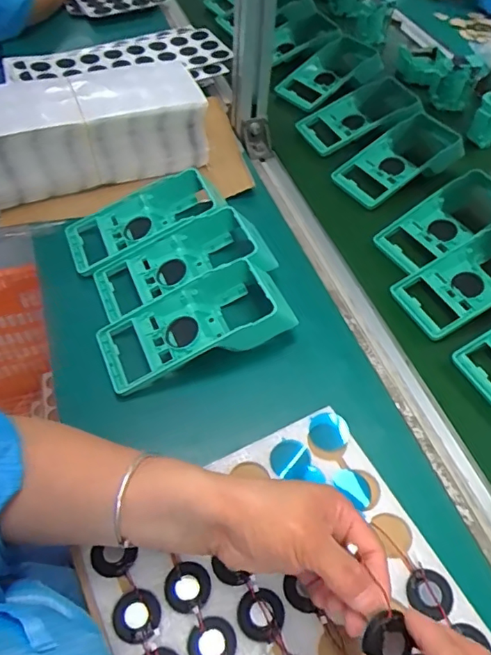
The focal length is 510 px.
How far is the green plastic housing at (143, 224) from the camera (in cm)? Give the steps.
Edge pixels: (71, 255), (211, 183)
True size ≈ 18.2 cm
Size in the image = √((211 - 71)² + (255 - 183)²) = 157 px
Depth = focal length · true size / size in the image = 510 · 18.2 / 157 = 59.1 cm
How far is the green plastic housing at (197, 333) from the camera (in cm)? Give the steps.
Edge pixels: (107, 372), (277, 287)
True size ≈ 18.7 cm
Size in the image = √((277 - 107)² + (372 - 287)²) = 190 px
Depth = focal length · true size / size in the image = 510 · 18.7 / 190 = 50.2 cm
